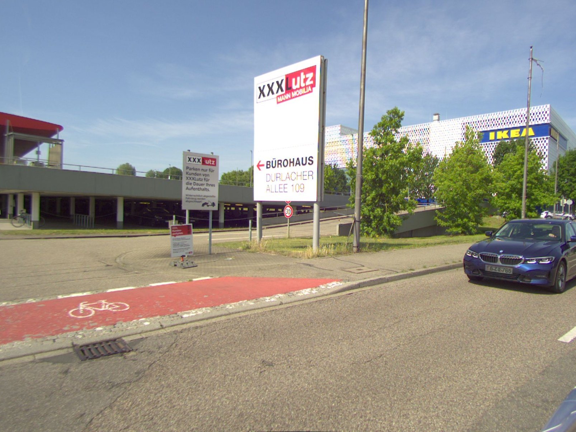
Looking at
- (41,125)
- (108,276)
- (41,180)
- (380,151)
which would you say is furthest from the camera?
(41,125)

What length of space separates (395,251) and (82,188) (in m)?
18.8

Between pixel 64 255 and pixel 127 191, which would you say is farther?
pixel 127 191

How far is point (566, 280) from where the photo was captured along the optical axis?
712cm

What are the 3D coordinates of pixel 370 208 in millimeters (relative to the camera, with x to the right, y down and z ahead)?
(4462, -362, 19156)

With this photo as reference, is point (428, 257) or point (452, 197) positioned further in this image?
point (452, 197)

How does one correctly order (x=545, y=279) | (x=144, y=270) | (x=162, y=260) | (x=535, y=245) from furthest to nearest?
(x=162, y=260) → (x=144, y=270) → (x=535, y=245) → (x=545, y=279)

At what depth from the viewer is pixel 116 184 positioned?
75.1 feet

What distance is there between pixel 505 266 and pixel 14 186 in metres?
22.9

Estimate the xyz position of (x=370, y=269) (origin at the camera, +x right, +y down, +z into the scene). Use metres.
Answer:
(2.03, 1.25, 8.70)

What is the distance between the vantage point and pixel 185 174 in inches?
430

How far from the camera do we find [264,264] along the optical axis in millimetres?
9690

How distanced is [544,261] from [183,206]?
29.8ft

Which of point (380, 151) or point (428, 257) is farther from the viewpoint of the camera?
point (380, 151)

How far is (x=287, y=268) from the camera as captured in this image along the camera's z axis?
8.87m

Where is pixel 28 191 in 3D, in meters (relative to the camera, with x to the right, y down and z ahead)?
(-14.14, -1.31, 19.96)

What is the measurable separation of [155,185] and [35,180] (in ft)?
21.6

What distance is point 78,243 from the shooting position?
15800mm

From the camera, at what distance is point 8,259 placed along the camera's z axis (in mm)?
10458

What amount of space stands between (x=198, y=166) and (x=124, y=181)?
14.3 meters

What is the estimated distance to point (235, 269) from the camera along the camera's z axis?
9.02 meters

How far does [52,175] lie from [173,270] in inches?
634

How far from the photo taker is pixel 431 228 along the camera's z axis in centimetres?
2990
